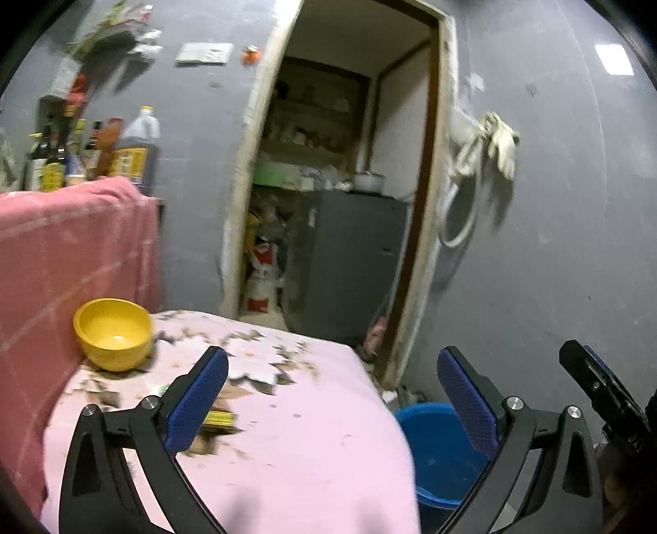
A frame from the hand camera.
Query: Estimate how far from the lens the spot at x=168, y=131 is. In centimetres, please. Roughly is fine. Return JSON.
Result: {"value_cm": 53}
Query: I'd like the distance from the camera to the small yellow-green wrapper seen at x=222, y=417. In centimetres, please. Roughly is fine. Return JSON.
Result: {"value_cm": 23}
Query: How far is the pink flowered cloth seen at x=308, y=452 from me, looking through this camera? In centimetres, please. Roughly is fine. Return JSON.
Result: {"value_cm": 23}
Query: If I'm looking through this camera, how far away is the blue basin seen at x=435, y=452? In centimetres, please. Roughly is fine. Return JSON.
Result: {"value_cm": 44}
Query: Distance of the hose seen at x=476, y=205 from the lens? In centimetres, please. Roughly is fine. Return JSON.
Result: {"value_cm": 77}
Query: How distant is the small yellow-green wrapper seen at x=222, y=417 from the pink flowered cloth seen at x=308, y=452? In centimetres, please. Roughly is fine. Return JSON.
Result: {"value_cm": 10}
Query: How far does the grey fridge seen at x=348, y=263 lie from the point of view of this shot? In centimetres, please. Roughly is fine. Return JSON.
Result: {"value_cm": 123}
